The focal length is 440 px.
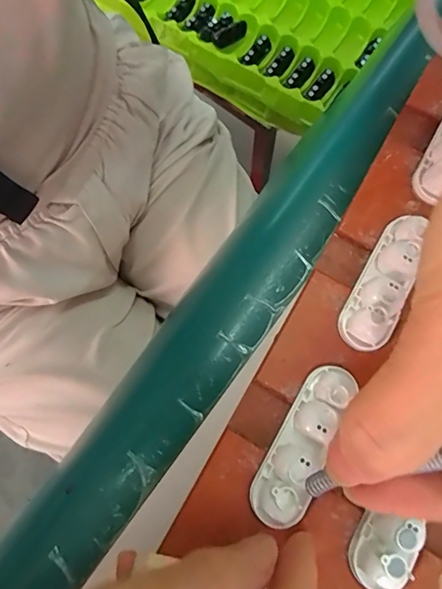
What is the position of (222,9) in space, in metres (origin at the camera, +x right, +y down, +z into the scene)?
(0.002, -0.384, 0.587)

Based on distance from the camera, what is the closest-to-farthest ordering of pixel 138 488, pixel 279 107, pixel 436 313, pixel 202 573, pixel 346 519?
pixel 436 313
pixel 202 573
pixel 346 519
pixel 138 488
pixel 279 107

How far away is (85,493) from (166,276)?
23.7 centimetres

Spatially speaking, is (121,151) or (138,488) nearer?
(138,488)

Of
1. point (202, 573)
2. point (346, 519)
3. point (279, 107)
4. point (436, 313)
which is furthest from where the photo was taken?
point (279, 107)

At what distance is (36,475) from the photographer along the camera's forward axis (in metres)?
0.92

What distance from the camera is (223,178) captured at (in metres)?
0.40

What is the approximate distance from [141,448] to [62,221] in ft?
0.69

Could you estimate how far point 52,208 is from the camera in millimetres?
331

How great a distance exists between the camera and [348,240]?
193 millimetres

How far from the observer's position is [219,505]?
0.533ft

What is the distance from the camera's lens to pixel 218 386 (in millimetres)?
193

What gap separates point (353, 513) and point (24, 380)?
10.72 inches

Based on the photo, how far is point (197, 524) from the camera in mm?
160

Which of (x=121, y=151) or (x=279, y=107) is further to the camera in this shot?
(x=279, y=107)

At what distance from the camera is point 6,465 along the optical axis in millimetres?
946

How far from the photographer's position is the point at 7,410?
0.36 m

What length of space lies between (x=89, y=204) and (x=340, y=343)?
23.5 centimetres

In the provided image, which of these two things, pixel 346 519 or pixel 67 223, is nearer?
pixel 346 519

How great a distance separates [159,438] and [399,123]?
182 mm

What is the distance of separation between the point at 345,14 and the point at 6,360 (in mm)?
585

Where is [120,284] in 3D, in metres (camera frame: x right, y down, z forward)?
(-0.097, -0.010, 0.426)

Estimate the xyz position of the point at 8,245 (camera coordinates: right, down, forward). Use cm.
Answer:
(-15.8, -3.7, 32.6)
